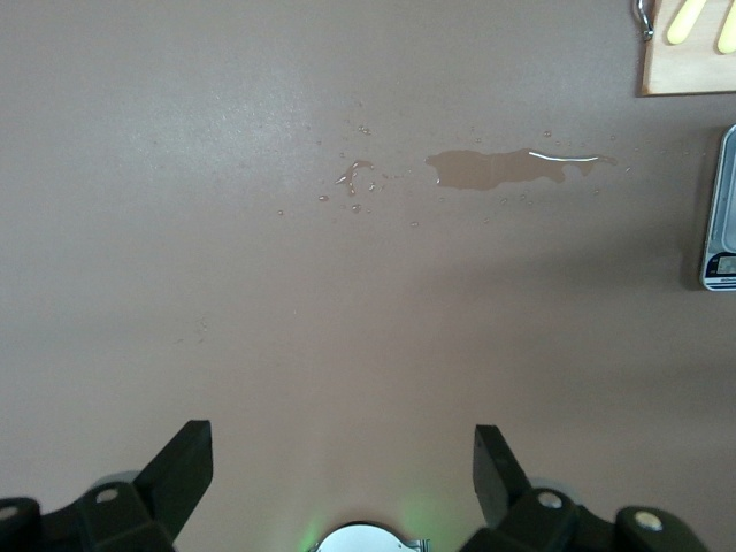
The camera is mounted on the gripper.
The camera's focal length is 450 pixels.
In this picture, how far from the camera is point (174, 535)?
13.2 centimeters
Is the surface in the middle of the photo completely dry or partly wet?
Partly wet
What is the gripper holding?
Nothing
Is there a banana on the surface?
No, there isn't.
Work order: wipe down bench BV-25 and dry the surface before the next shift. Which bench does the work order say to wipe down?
BV-25
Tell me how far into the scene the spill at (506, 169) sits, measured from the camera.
54.7 centimeters
